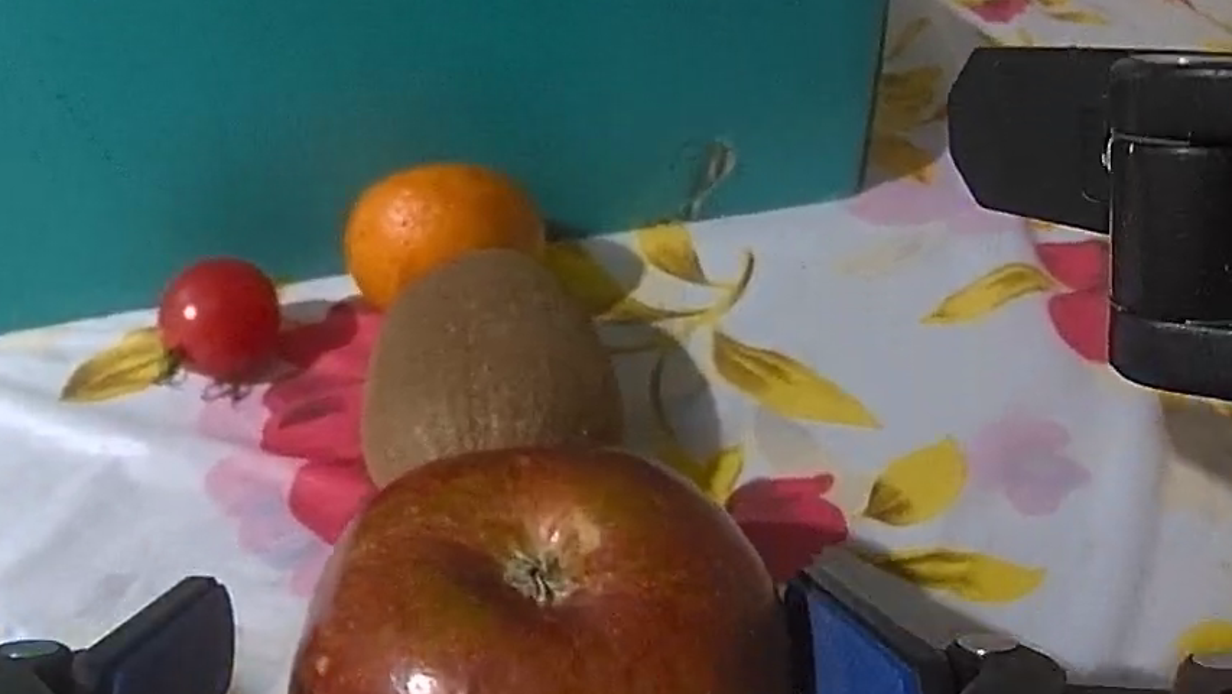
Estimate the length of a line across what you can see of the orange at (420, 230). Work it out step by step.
True size ≈ 4.3 cm
Edge pixels: (345, 256), (528, 195)
Apparent size = √((528 − 345)² + (256 − 195)²) = 193 px
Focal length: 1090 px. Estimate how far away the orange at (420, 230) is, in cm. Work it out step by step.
Depth = focal length × true size ÷ apparent size = 1090 × 4.3 ÷ 193 = 24.3 cm
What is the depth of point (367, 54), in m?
0.240
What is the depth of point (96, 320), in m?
0.264
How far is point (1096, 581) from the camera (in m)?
0.185
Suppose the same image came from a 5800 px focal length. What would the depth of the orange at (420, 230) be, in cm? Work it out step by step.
Depth = focal length × true size ÷ apparent size = 5800 × 4.3 ÷ 193 = 129.2 cm
